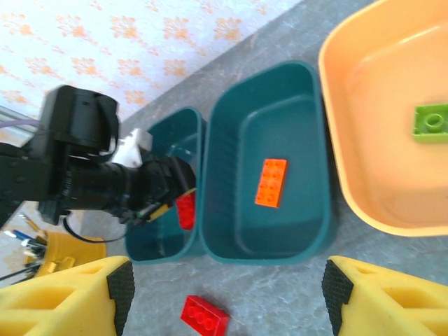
Question: Pretend the robot grabs the orange brick at pixel x=269, y=185 and brings it to the green square lego at pixel x=431, y=117. Does the gripper carry it left or right in the frame?
Answer: Right.

Question: Up or down: where is the green square lego at pixel x=431, y=117 in the image relative to the orange brick at pixel x=269, y=185?
Answer: Up.

Question: Does moving the gripper forward 400 mm result in the fingertips passing the orange brick at pixel x=269, y=185?
Answer: Yep.

